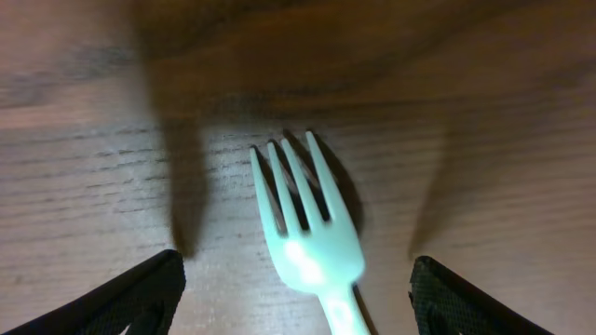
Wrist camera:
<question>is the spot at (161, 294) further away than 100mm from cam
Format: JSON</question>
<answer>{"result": false}</answer>
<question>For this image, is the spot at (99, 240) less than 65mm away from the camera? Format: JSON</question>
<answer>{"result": false}</answer>
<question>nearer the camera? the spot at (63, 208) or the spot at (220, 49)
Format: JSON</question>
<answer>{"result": "spot at (220, 49)"}</answer>
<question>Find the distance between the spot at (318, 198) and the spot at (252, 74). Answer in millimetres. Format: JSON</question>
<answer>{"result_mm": 38}</answer>
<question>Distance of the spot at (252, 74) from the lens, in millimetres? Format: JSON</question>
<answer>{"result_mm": 69}</answer>
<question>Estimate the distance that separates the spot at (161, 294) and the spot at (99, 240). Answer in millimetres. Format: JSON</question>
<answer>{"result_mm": 30}</answer>
